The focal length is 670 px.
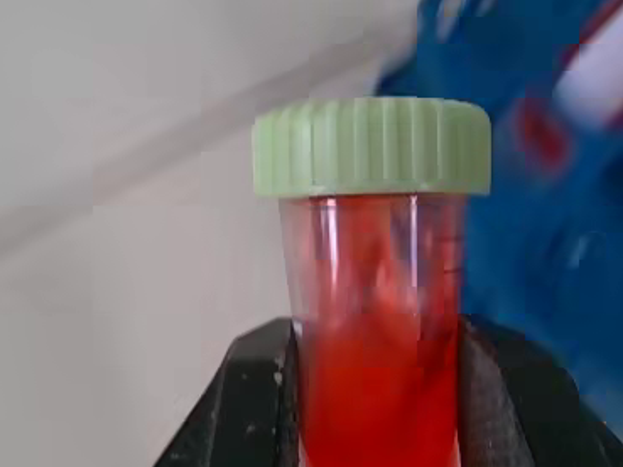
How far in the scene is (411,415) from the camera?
0.089 metres

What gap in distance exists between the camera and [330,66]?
0.199 m

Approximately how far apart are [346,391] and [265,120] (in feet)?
0.124

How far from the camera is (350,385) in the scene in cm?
8.8

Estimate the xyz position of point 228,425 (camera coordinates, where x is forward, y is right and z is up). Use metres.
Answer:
(0.069, -0.009, -0.020)

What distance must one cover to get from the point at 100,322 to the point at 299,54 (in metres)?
0.094

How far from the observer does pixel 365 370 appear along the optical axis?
8.8 centimetres

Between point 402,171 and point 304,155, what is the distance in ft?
0.040

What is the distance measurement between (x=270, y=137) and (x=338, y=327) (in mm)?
27

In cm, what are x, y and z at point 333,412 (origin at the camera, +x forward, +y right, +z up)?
(8.9, 0.3, -2.4)

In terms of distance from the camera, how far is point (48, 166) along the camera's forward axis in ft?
0.572

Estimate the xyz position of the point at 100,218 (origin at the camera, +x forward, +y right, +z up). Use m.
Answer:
(0.173, -0.054, 0.004)

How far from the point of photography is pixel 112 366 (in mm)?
163

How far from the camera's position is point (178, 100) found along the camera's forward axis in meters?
0.187

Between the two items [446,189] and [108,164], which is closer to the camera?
[446,189]

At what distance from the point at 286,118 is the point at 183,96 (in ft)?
0.353

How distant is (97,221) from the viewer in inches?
6.81

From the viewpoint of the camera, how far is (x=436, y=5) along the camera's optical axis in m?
0.171

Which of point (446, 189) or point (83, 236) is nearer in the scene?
point (446, 189)

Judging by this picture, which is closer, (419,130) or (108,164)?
(419,130)

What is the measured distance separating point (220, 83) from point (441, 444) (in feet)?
0.424
